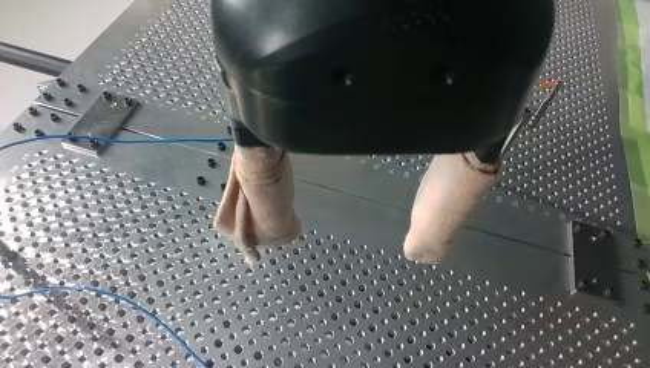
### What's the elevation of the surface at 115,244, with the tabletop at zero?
Relative to the tabletop, the height of the surface at 115,244 is 0.0 centimeters.

